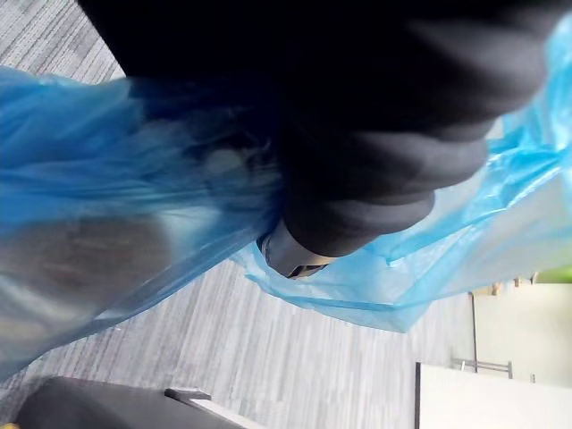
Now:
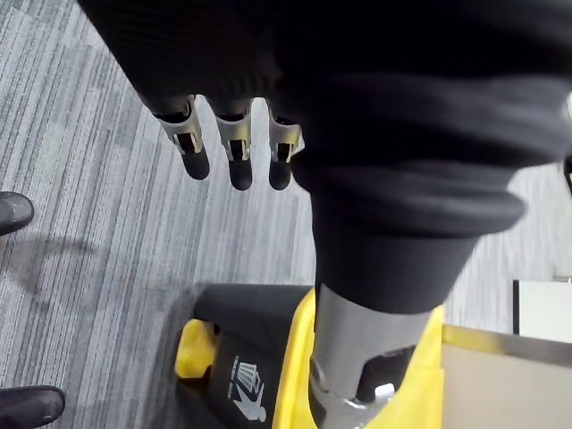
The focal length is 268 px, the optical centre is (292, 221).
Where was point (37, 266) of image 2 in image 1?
out of view
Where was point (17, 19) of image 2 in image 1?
out of view
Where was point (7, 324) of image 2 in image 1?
out of view
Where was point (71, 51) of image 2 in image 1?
out of view
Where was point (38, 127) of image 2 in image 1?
out of view
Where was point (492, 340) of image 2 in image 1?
out of view
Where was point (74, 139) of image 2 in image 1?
out of view
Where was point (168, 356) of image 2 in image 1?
out of view
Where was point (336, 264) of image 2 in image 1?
on the gripper
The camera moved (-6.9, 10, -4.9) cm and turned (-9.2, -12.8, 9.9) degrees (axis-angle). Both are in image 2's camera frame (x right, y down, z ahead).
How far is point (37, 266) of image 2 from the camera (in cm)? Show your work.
Match in image 1: out of view, so can't triangulate
Depth by eye ≈ 46.0 cm
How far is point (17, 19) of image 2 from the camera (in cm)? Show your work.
Match in image 1: out of view, so can't triangulate
Depth by eye ≈ 46.3 cm
